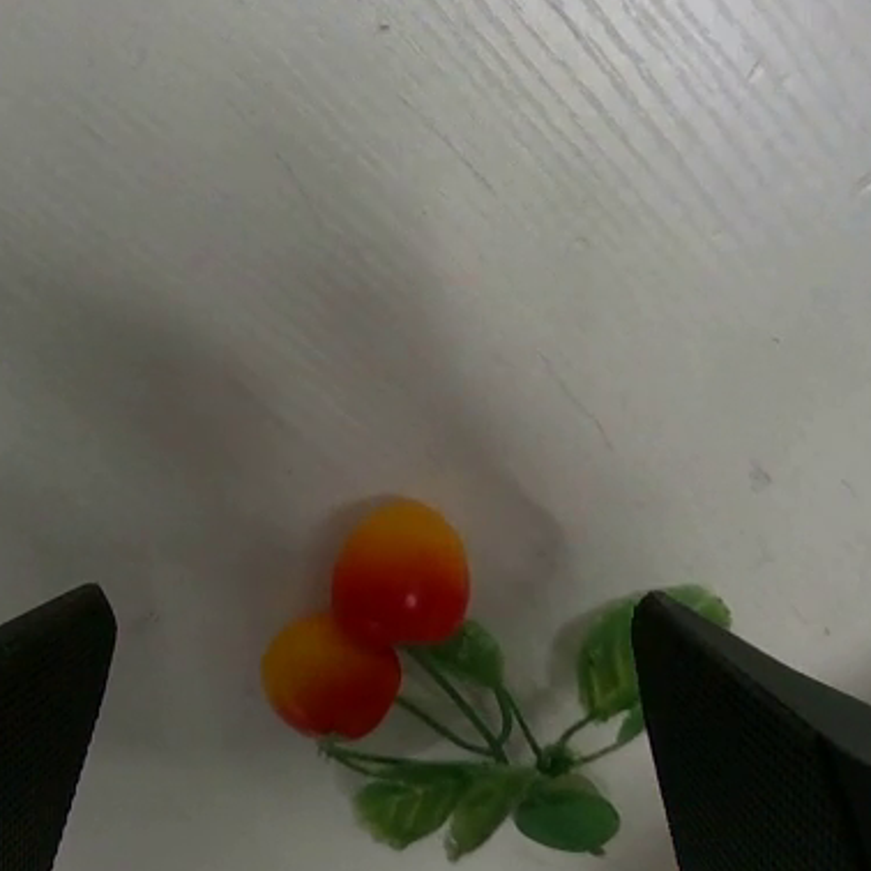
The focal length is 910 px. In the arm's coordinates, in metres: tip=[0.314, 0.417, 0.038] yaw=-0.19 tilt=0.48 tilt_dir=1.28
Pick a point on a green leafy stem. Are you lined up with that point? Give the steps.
Green leafy stem: at (501, 777)
Spot straight below the gripper: (370, 596)
Error right in the image ~ 0.026 m
Error up in the image ~ -0.050 m
Image right, in the arm's axes = (cos(yaw), sin(yaw)) = (cos(-0.19), sin(-0.19)) = (0.982, -0.189)
Image up, in the arm's axes = (-sin(yaw), cos(yaw)) = (0.189, 0.982)
Move = error right * image right + error up * image up = 0.026 * (0.982, -0.189) + (-0.050) * (0.189, 0.982) = (0.016, -0.054) m
Target = tip + move = (0.314, 0.417) + (0.016, -0.054) = (0.330, 0.363) m
Length of the move = sqrt(0.016**2 + (-0.054)**2) = 0.056 m
Lined up (within 0.02 m)? 0.056 >= 0.02, so no
